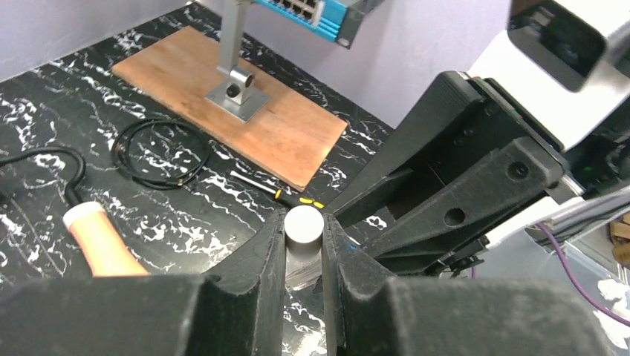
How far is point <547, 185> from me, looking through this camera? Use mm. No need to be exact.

Roughly 128 millimetres

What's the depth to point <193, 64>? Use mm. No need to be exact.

Roughly 684 millimetres

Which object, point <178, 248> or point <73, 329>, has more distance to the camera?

Point <178, 248>

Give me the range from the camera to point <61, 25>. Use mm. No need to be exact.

Roughly 573 millimetres

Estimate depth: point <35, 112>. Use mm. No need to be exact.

Roughly 527 millimetres

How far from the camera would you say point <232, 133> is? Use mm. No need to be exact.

Roughly 615 millimetres

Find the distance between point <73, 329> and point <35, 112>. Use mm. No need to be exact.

Roughly 672 millimetres

